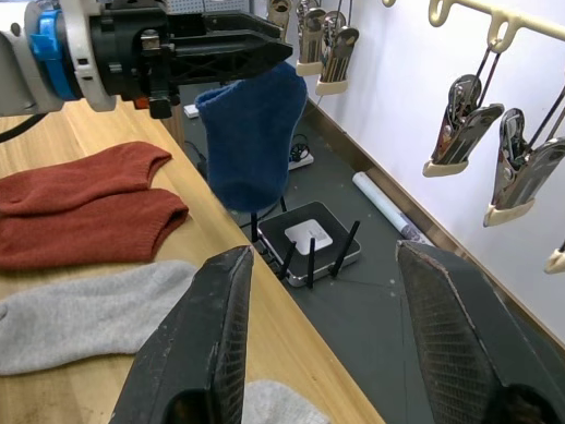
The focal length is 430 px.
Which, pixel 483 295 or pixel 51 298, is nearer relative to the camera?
pixel 483 295

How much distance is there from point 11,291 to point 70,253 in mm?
55

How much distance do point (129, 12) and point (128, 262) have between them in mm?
235

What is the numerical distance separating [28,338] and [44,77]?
0.200 metres

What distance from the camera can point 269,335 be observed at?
1.178ft

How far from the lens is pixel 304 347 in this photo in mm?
353

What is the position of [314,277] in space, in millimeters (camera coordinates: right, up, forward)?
(90, -182, 1180)

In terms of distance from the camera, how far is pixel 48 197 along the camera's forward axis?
0.425 metres

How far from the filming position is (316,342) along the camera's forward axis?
35.6 cm

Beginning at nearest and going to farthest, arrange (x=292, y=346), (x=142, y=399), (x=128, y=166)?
(x=142, y=399), (x=292, y=346), (x=128, y=166)

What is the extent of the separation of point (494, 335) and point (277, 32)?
242 mm

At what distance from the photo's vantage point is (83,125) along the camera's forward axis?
0.557 metres

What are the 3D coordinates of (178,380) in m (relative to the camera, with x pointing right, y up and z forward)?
(-0.015, -0.025, 0.062)

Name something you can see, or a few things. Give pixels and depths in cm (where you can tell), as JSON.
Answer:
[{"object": "router", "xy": [304, 240], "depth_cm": 123.3}, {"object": "blue sock", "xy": [252, 131]}]

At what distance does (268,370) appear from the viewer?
33.5cm

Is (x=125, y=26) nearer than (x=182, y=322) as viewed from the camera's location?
No

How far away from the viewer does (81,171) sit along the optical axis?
48.0cm

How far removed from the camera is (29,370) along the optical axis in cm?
31.3
